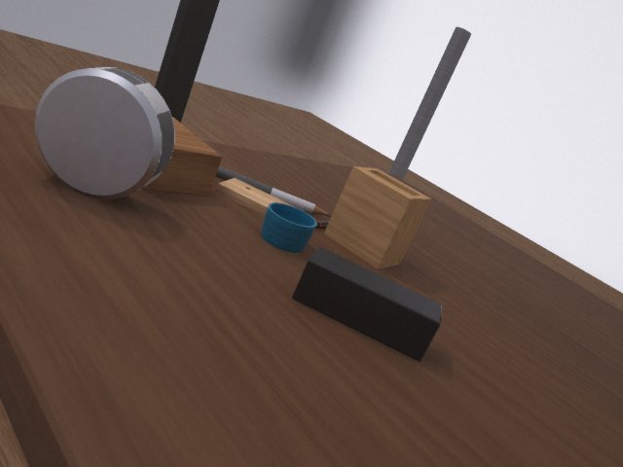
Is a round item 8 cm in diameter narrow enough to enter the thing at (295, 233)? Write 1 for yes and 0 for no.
0
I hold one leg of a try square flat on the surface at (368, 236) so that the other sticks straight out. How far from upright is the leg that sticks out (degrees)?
90
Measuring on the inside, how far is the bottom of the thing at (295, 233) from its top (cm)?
2
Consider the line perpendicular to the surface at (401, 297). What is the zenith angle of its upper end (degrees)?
0
